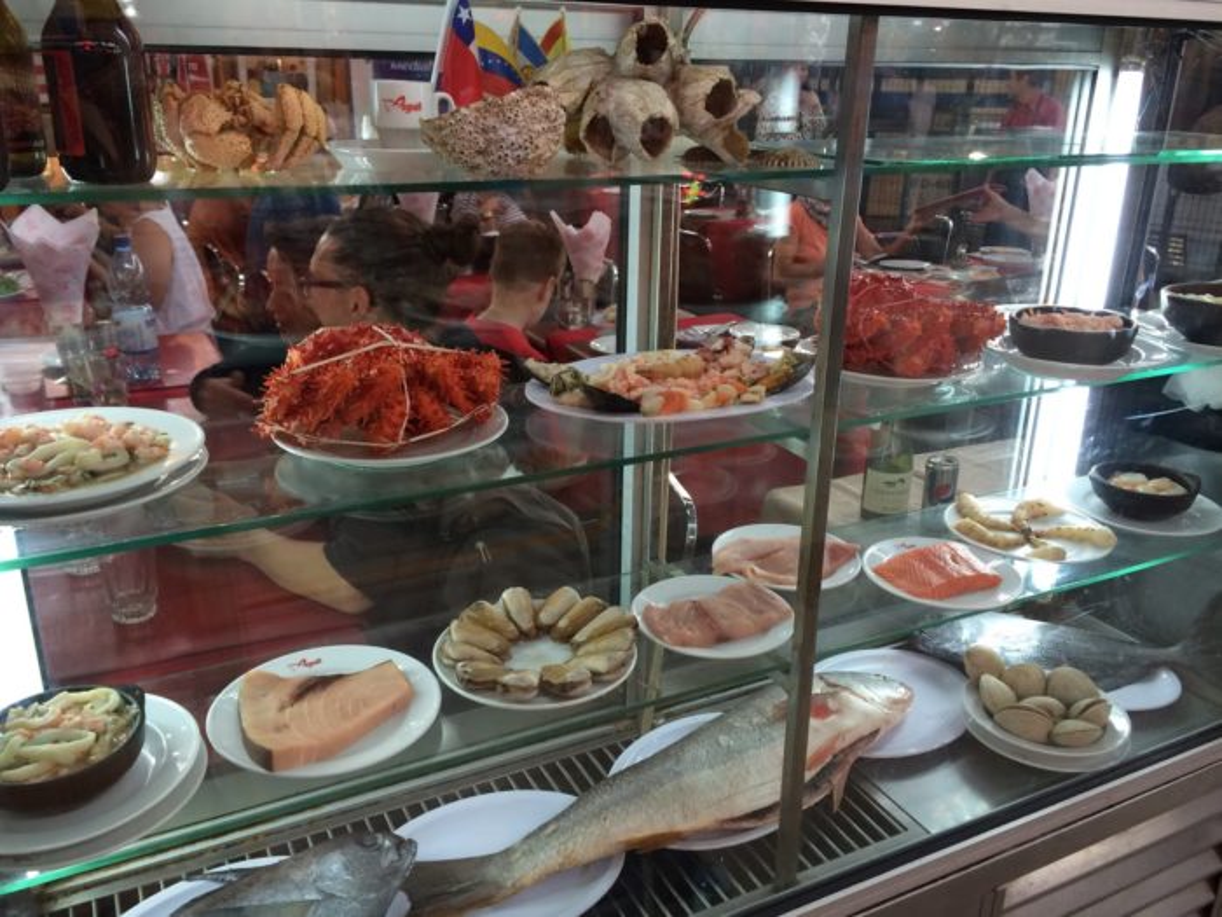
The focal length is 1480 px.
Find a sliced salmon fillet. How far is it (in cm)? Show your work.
Position in the image: (316, 711)
Opposite edges: (243, 730), (411, 689)
Span in pixels = √((411 - 243)² + (730 - 689)²) = 173 px
True span ≈ 21.0 cm
Depth = focal length × true span / span in pixels = 1480 × 21.0 / 173 = 179.7 cm
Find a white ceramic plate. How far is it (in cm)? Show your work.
Position in the image: (711, 414)
Opposite edges: (526, 397), (809, 397)
Span in pixels = 809 - 526 = 283 px
True span ≈ 36.6 cm
Depth = focal length × true span / span in pixels = 1480 × 36.6 / 283 = 191.4 cm
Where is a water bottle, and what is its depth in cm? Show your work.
Position in the image: (133, 315)
Opposite edges: (119, 236), (145, 383)
Span in pixels = √((145 - 119)² + (383 - 236)²) = 149 px
True span ≈ 23.5 cm
Depth = focal length × true span / span in pixels = 1480 × 23.5 / 149 = 233.4 cm
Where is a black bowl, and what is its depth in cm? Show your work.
Position in the image: (1070, 339)
Opposite edges: (1009, 332), (1132, 343)
Span in pixels = √((1132 - 1009)² + (343 - 332)²) = 123 px
True span ≈ 17.4 cm
Depth = focal length × true span / span in pixels = 1480 × 17.4 / 123 = 209.4 cm
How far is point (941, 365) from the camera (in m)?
2.01
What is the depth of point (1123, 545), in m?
2.30
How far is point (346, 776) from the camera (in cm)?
174.2
